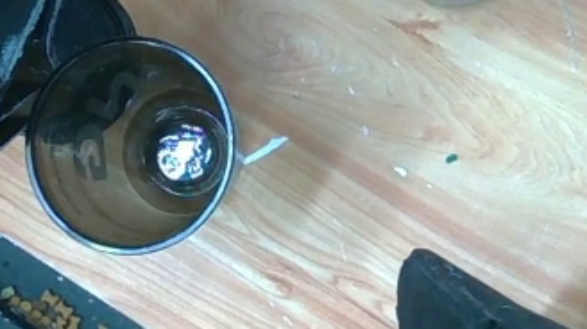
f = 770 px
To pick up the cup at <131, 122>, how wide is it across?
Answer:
approx. 9.4cm
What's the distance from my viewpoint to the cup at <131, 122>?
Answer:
approx. 37.0cm
